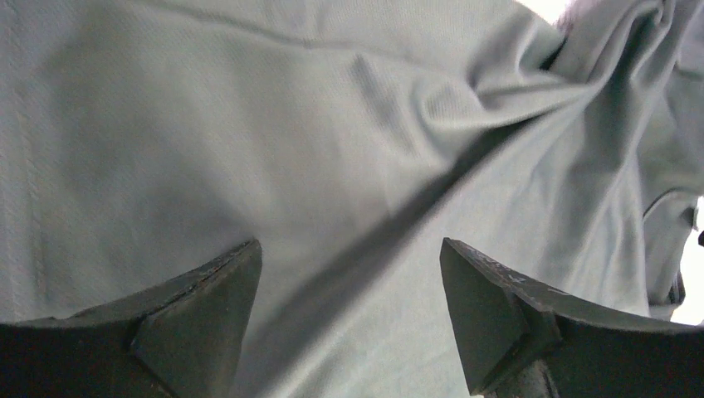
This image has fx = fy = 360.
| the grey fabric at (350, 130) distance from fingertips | 0.051 m |
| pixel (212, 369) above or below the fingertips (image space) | below |
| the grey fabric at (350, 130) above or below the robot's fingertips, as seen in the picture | above |
